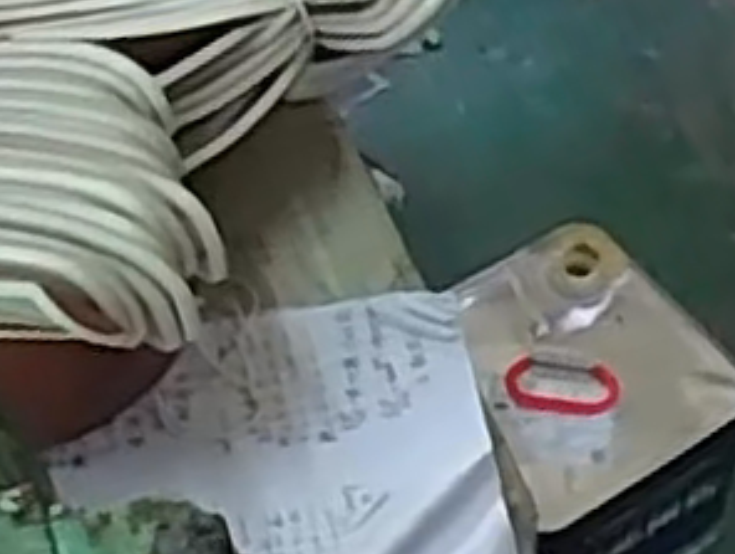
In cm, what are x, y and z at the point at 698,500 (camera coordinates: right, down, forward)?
(28.0, 18.9, 127.4)

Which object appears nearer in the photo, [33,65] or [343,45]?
[33,65]

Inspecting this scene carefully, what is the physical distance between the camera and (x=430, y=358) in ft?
2.599

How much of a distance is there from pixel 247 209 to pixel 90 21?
15.3 cm

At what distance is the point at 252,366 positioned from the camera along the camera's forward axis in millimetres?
795

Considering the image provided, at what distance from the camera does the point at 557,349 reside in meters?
1.241

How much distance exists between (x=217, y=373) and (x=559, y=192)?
1.193m

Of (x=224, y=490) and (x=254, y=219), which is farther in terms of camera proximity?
(x=254, y=219)

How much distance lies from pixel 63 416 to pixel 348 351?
146 millimetres

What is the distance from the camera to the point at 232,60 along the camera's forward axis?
0.798m

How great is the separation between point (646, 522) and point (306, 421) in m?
0.550

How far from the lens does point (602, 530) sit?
1.178m

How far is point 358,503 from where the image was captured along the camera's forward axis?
0.724 meters

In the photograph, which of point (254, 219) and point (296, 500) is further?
point (254, 219)

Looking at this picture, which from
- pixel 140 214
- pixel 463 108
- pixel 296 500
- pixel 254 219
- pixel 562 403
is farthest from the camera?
pixel 463 108

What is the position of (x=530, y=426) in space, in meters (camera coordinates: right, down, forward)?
(0.128, 0.117, 1.197)

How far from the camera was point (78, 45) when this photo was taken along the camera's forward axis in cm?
77.0

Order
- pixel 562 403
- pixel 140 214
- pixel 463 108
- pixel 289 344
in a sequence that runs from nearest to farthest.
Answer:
pixel 140 214 < pixel 289 344 < pixel 562 403 < pixel 463 108

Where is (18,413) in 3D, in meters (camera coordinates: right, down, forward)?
(-0.170, 0.067, 0.760)

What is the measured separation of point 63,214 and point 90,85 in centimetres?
10.7

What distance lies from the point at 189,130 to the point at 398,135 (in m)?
1.134

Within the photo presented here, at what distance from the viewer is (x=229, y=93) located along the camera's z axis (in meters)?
0.800

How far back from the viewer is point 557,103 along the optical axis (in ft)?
6.577
